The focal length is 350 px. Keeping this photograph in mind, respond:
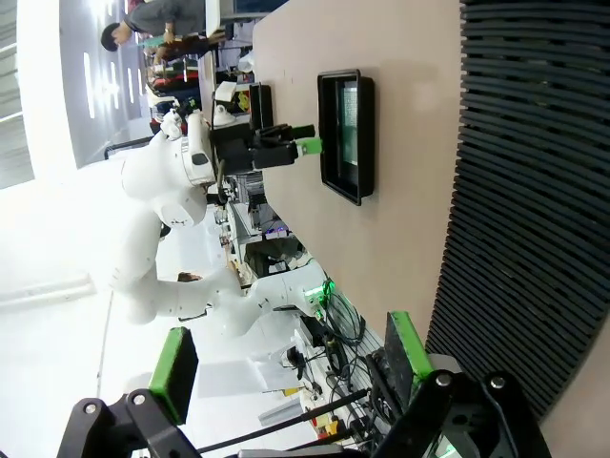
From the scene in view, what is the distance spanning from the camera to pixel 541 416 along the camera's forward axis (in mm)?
230

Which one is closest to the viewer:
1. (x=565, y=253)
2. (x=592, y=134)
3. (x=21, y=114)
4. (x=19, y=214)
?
(x=592, y=134)

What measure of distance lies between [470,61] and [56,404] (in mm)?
3928

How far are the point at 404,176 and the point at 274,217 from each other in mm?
3133

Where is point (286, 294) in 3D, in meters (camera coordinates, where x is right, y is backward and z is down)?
(-0.062, -1.120, 0.192)

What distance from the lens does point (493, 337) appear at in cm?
28.9

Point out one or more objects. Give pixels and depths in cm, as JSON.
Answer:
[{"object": "ribbed rack", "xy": [534, 190], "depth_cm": 22.5}]

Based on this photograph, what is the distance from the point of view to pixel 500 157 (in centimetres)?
24.9

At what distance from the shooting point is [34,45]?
2549mm

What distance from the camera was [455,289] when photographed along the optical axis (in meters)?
0.334

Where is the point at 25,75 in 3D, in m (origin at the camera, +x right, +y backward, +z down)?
(-3.134, -2.637, -1.786)

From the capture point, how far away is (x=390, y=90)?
0.401 meters

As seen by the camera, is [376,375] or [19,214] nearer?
[376,375]

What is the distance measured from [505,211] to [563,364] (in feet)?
0.454

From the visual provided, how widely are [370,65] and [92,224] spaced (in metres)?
4.297

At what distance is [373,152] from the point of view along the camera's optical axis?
464 mm

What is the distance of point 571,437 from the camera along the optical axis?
0.671ft
